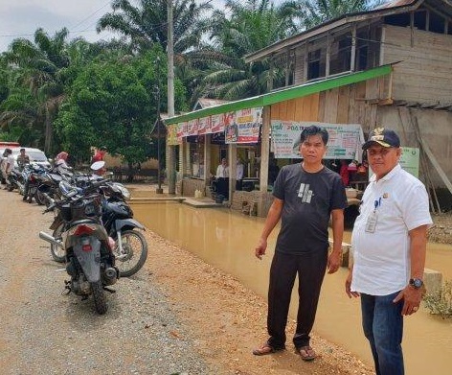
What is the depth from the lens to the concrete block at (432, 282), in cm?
529.3
